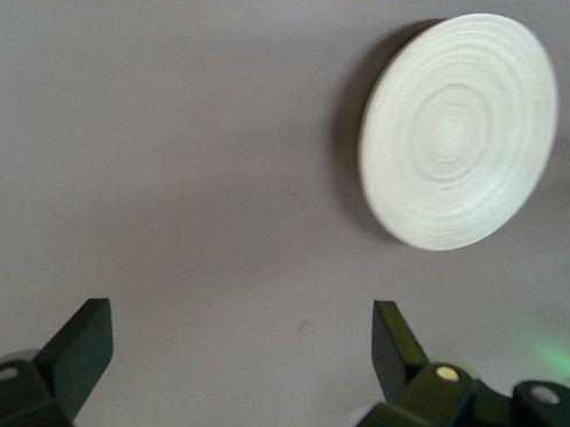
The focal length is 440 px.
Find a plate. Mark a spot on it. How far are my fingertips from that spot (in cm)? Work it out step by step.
Where the fingertips would meet: pixel (241, 326), depth ≈ 16.4 cm
Plate: pixel (462, 131), depth ≈ 57.3 cm
Ahead = object depth - fingertip depth = 57.3 - 16.4 = 40.9 cm
Right of the fingertips ≈ 26.0 cm
Down from the fingertips ≈ -9.8 cm
Straight-line distance = √(ahead² + right² + down²) = √(40.9² + 26.0² + (-9.8)²) = 49.4 cm
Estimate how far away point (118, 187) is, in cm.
45.8
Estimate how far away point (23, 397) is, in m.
0.095
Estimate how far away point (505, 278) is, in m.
0.701
